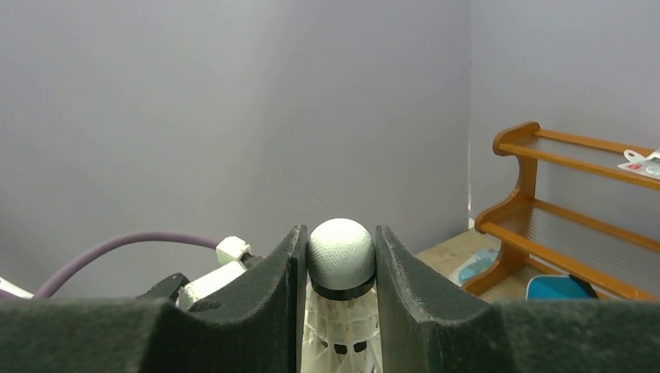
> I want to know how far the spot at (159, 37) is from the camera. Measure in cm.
Roughly 57 cm from the viewpoint.
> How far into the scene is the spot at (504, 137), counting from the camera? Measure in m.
0.61 m from the camera.
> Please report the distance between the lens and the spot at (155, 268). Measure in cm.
About 67 cm from the camera.
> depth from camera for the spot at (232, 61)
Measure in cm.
About 62 cm.
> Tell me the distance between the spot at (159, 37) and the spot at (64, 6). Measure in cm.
The distance is about 11 cm.
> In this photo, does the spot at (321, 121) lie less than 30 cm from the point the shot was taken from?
No.
